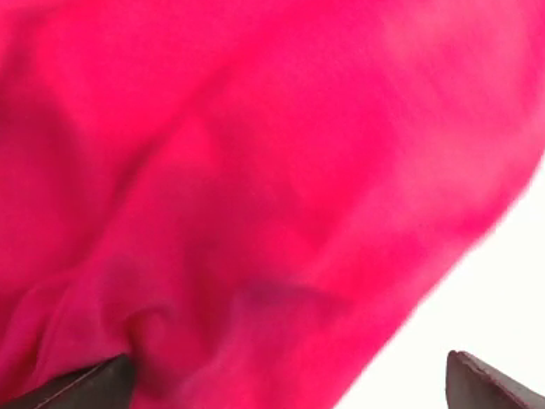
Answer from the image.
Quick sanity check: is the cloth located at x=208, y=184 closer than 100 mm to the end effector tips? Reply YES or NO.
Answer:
YES
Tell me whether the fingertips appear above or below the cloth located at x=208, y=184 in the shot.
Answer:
below
